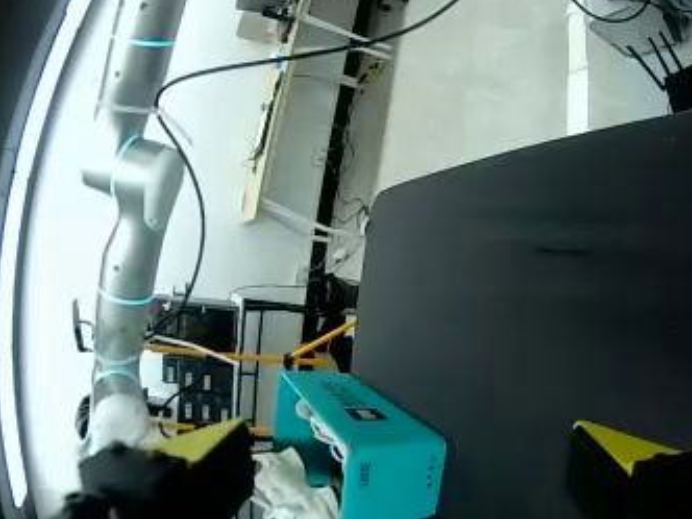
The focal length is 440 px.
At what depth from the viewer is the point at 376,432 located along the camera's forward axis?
59.4 centimetres

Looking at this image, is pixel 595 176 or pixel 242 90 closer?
pixel 595 176

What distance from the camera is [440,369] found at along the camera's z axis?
2.067 feet

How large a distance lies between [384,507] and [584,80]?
144.2 centimetres

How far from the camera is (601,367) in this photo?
1.205 ft

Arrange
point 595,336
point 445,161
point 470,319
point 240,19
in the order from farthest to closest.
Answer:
point 240,19 > point 445,161 > point 470,319 > point 595,336

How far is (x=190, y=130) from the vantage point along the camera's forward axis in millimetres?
3143

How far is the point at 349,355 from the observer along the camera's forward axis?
9.047ft

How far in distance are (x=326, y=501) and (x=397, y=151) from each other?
7.613 ft

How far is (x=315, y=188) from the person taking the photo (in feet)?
11.947

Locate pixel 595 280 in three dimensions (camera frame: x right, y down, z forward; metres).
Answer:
(0.251, 0.020, 0.394)

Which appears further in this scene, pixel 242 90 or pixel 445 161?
pixel 242 90

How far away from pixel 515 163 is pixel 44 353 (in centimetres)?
348.0

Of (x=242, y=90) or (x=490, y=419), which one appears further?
(x=242, y=90)

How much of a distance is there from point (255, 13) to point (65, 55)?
5.345 feet

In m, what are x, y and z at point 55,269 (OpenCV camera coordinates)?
(-2.201, 0.055, 2.772)

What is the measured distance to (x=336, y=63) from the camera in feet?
11.935

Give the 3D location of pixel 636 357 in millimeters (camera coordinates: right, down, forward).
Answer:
(264, 90, 331)

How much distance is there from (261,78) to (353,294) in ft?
6.469

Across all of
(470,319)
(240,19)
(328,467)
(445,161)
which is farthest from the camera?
(240,19)

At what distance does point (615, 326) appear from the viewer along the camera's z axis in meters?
0.360

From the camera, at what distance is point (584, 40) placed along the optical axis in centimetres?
127.0

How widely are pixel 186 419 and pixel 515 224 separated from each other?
282.0cm
